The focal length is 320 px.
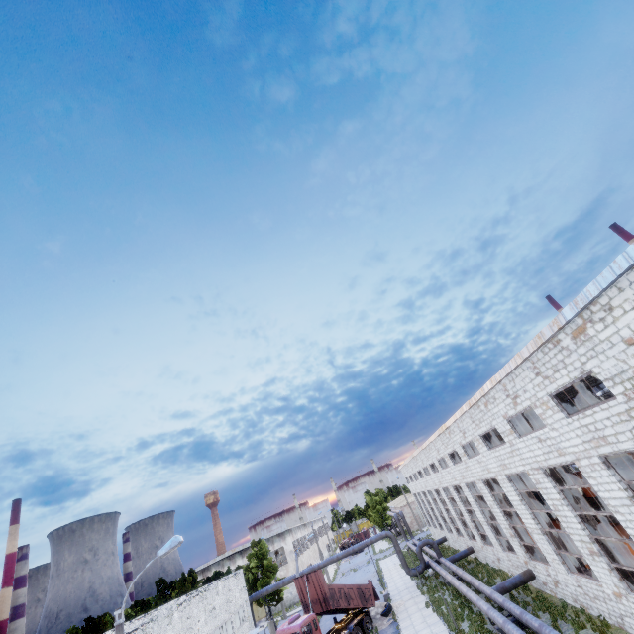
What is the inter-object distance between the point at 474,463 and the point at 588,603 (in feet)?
28.0

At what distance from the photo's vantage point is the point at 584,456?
1252 cm

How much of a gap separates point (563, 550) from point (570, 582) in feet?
4.75

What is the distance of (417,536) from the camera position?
6034 cm

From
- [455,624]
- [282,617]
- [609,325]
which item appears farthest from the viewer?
[282,617]

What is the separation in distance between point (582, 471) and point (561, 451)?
38.2 inches

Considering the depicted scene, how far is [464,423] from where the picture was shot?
2245 centimetres

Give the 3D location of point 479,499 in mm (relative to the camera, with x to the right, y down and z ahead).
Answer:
(13920, 15612, 27078)

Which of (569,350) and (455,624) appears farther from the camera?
(455,624)

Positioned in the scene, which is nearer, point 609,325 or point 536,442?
point 609,325

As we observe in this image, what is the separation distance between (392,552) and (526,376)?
55370 millimetres

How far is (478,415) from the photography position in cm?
1981

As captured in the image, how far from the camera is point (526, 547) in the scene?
21.2m

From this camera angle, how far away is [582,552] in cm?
1502

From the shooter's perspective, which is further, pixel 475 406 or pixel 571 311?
pixel 475 406

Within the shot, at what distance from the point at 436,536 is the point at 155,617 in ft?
142

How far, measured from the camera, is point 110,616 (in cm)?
4284

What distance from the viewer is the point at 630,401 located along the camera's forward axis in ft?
32.1

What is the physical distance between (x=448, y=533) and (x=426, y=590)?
1324 cm

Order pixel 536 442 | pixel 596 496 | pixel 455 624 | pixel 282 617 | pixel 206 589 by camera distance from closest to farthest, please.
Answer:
pixel 536 442 → pixel 455 624 → pixel 206 589 → pixel 596 496 → pixel 282 617

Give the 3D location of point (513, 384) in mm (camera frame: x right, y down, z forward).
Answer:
(9411, 3248, 15172)

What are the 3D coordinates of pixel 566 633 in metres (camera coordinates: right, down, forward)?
(12.43, 15.80, 15.82)

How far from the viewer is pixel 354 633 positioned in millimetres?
24859
